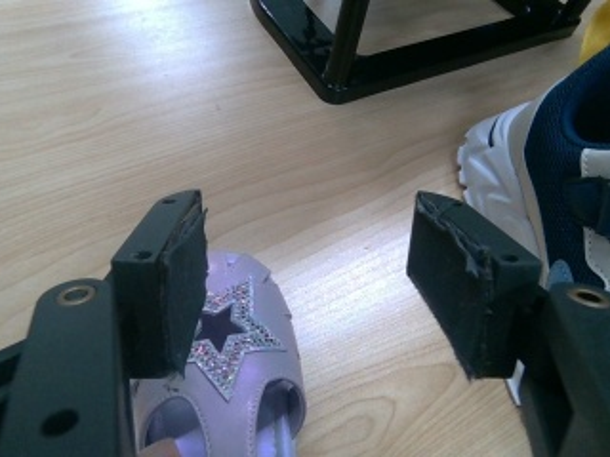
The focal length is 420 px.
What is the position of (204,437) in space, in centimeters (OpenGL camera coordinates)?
(-3.2, -6.7, -13.0)

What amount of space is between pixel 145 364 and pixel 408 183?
0.218m

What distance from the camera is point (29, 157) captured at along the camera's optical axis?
0.236 m

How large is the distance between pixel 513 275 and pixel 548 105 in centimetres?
17.1

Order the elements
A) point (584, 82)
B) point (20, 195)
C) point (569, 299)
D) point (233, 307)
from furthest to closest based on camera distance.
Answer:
point (20, 195), point (584, 82), point (233, 307), point (569, 299)

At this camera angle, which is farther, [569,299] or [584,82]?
[584,82]

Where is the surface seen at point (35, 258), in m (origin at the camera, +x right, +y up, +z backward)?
(-0.139, -0.015, -0.205)

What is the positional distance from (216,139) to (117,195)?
2.79 inches

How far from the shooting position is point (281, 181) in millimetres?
253

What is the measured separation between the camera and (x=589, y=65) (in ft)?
0.650

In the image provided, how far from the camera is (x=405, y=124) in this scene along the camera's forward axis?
295 mm

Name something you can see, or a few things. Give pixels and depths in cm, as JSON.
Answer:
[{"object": "sneaker", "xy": [589, 179], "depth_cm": 17.8}]

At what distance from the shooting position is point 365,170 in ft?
0.878

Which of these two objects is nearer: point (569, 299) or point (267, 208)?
point (569, 299)

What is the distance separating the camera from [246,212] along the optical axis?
0.238m

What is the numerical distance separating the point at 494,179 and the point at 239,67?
192 millimetres

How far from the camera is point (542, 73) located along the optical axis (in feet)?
1.153

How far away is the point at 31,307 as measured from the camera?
0.192m
